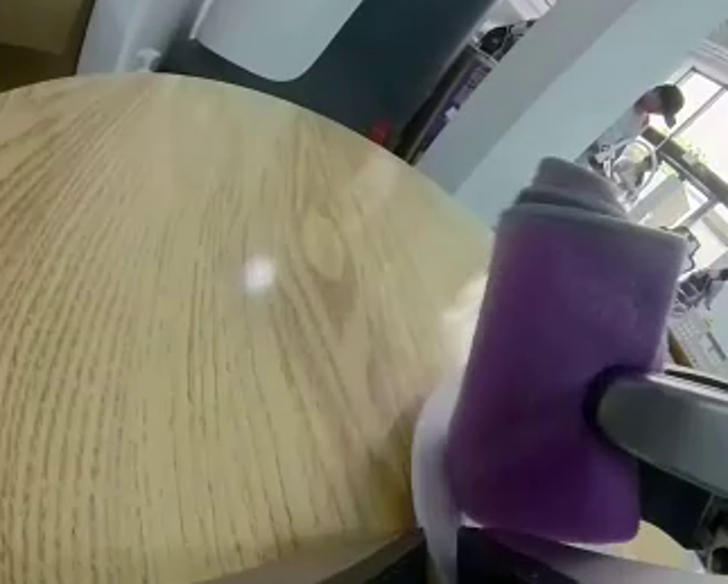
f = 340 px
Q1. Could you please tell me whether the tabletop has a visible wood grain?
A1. Yes, it does.

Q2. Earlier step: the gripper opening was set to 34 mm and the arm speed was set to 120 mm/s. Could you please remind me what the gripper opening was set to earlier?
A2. The gripper opening was set to 34 mm.

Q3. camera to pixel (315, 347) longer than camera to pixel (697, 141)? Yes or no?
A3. No

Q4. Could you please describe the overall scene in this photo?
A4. A gripper is holding a purple object with a grey top beside a round, light wooden tabletop. The view is tilted, and the background shows a pale pillar, bright windows and a person wearing a dark cap.

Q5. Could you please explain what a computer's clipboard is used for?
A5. A clipboard temporarily holds copied or cut content so that it can be pasted elsewhere.

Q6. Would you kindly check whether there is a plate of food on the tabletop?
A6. No, there is no plate of food on the tabletop.

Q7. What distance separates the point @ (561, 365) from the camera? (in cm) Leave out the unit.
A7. 9.3

